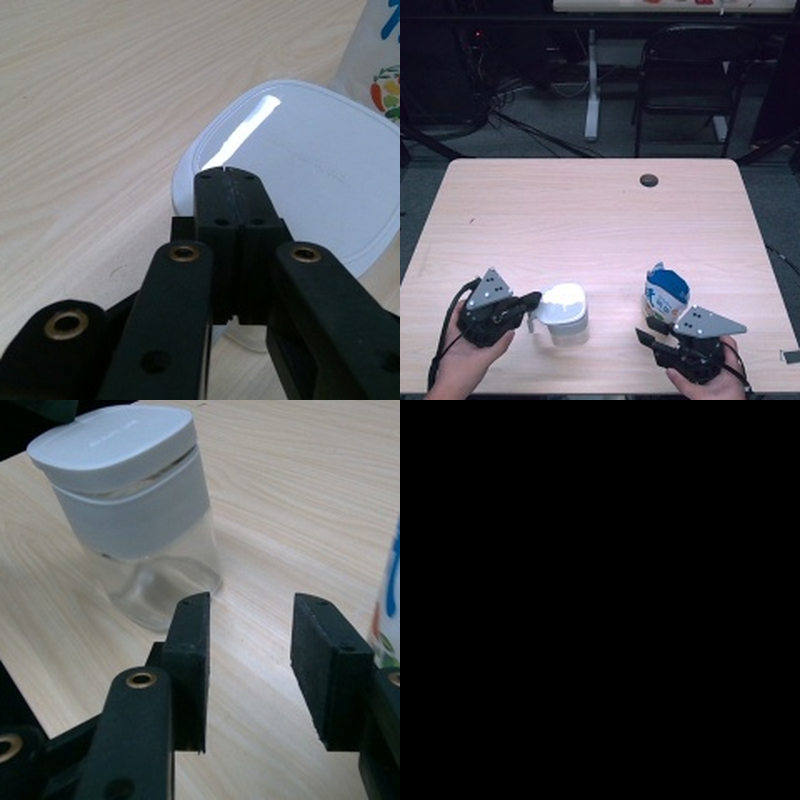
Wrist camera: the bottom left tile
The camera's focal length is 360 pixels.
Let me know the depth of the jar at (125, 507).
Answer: 17 cm
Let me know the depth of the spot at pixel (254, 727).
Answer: 19 cm
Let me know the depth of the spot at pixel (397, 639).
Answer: 12 cm
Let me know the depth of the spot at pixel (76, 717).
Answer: 21 cm
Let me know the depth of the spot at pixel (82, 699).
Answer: 22 cm
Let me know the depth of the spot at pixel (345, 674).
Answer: 7 cm
